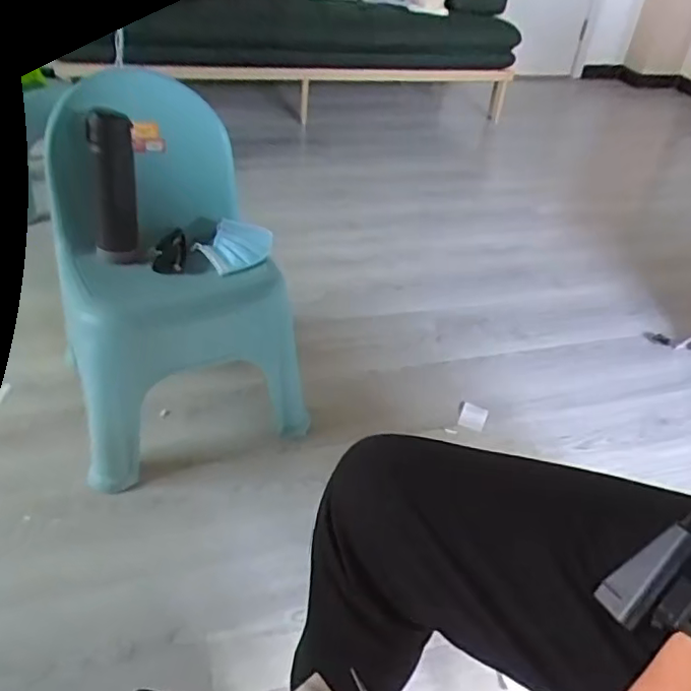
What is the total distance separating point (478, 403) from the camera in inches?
51.72

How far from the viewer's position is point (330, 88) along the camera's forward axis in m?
2.646

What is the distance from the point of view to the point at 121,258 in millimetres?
1002

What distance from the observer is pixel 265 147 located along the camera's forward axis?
222.9 cm

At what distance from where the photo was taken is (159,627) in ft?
2.666

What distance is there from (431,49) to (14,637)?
8.011 feet

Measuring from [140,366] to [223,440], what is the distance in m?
0.348

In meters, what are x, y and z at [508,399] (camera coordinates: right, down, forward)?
(0.364, 0.121, 1.325)

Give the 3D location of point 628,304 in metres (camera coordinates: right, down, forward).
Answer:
(0.820, -0.119, 1.720)

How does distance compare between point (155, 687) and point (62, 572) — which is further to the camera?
point (62, 572)

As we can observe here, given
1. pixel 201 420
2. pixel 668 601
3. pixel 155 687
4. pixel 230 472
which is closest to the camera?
pixel 668 601

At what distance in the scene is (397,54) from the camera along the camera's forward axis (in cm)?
241.8

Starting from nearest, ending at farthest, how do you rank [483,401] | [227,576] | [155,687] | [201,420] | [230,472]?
[155,687] → [227,576] → [230,472] → [201,420] → [483,401]

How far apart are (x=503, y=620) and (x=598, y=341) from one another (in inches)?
49.56

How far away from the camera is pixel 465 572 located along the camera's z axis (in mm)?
410

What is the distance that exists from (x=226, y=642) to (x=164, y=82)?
2.796 ft

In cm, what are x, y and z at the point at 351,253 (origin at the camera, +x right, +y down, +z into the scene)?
(1.7, -28.3, 182.7)

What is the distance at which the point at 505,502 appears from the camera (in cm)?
44.0

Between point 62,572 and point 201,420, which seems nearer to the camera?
point 62,572

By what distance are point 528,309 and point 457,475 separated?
4.221 feet

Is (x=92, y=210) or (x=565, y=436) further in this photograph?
(x=565, y=436)

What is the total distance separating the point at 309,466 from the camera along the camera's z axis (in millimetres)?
1076

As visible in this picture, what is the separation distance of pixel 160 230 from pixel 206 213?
0.093 metres
